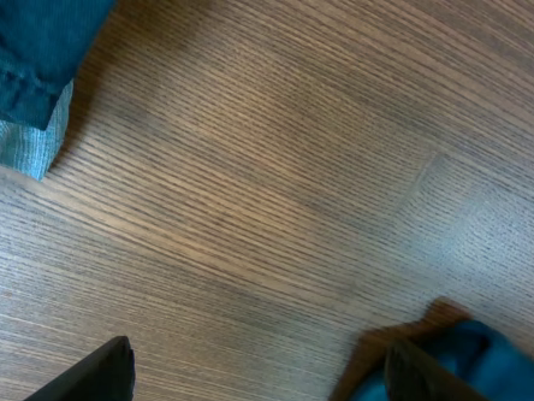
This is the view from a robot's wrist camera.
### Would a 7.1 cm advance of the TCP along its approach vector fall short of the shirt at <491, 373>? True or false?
true

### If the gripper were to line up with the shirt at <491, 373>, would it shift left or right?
right

